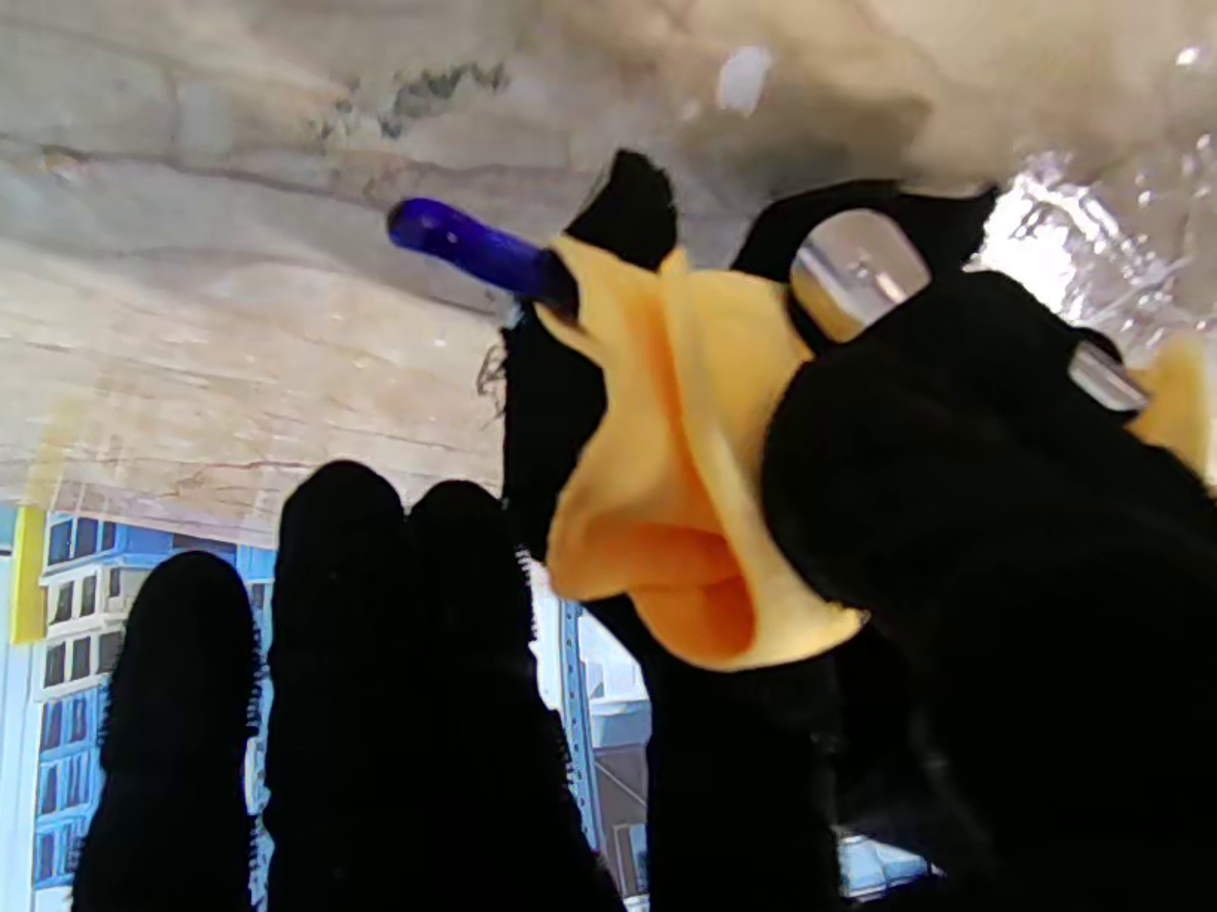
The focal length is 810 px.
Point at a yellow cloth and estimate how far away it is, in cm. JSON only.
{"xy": [688, 338], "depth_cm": 9.3}
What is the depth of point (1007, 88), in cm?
11.3
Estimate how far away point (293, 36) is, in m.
0.110
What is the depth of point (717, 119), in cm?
12.1
